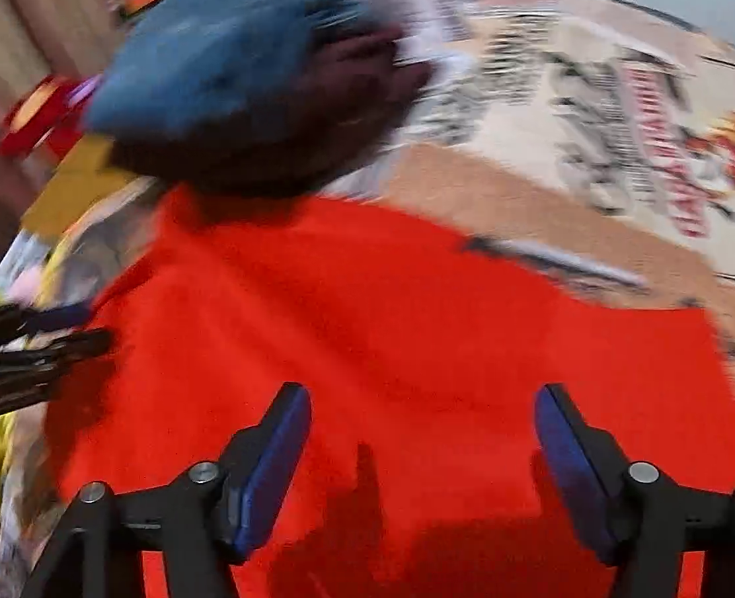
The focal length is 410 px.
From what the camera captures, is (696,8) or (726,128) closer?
(726,128)

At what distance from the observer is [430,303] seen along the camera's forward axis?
0.252 m

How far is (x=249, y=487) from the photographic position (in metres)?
0.073

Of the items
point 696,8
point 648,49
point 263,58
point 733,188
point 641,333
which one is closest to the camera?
point 641,333

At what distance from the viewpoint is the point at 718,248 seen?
0.916 feet

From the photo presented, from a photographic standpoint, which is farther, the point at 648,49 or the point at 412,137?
the point at 648,49

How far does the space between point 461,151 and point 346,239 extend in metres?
0.119

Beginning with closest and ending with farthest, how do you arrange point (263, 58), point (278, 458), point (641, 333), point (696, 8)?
point (278, 458)
point (641, 333)
point (263, 58)
point (696, 8)

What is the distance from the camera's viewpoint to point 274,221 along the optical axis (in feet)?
1.054

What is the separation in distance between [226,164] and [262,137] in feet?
0.227

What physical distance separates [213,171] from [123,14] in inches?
61.44

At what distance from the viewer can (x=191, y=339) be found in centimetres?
26.9

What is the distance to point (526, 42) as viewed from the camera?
412 mm

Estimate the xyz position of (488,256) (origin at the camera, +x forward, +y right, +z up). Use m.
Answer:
(0.270, 0.082, 0.029)

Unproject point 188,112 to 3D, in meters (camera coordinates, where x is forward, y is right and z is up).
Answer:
(0.245, -0.129, 0.127)

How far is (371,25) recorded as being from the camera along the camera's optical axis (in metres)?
0.299

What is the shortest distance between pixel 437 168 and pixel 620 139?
22.3cm

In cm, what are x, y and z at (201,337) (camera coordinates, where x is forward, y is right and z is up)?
(26.7, -11.6, -2.7)

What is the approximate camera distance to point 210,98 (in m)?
0.233

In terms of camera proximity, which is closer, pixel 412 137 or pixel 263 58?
pixel 263 58

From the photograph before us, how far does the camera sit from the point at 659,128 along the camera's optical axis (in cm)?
35.0

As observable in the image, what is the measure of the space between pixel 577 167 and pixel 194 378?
1.097 feet
